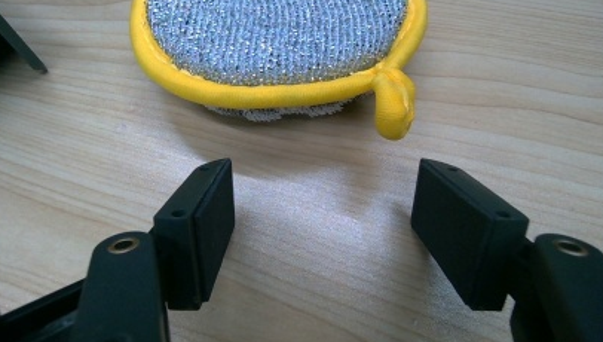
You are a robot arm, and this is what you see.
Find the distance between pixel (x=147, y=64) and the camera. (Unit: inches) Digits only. 4.4
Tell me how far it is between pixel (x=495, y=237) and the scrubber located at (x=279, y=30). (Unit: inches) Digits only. 3.5
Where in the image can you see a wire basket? not found
